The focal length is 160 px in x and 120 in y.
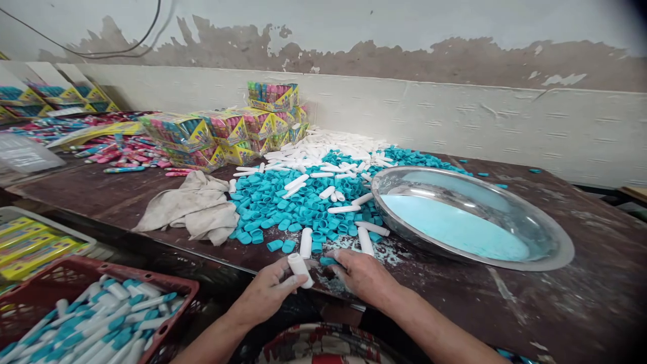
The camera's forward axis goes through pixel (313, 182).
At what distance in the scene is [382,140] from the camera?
2.993 ft

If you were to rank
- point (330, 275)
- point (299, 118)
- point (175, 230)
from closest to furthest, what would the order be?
1. point (330, 275)
2. point (175, 230)
3. point (299, 118)

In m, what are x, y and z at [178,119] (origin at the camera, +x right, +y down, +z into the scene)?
(-0.380, -0.235, 0.447)

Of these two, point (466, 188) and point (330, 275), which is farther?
point (466, 188)

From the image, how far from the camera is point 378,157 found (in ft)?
2.35

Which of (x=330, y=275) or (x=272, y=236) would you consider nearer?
(x=330, y=275)

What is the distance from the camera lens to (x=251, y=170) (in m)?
0.59

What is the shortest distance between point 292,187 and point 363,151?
1.518 ft

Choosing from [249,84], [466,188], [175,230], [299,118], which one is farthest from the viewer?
[299,118]

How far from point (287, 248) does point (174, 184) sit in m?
0.48

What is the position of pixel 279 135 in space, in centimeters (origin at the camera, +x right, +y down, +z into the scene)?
(-14.8, -28.2, 71.9)

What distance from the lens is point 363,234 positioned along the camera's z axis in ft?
1.23

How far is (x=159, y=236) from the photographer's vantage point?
14.03 inches

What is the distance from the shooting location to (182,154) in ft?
1.80

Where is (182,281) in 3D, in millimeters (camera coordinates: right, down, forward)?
(-370, 373, 448)

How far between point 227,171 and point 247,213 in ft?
0.99

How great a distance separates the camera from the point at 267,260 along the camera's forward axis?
1.056 feet

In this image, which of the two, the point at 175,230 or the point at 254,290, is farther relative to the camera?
the point at 175,230

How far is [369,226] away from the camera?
1.287 ft

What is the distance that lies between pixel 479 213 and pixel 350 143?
1.929 ft

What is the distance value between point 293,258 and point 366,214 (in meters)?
0.26

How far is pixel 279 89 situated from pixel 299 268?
710mm

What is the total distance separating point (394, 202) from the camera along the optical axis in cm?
47.1
